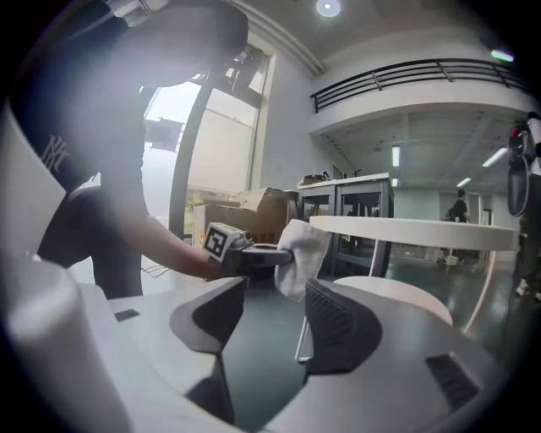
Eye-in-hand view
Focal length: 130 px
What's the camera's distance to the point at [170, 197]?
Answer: around 4.2 ft
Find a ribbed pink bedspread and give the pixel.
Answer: I can't find the ribbed pink bedspread in this picture.
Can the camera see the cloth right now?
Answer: yes
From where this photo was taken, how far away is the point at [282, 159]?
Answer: around 6.9 ft
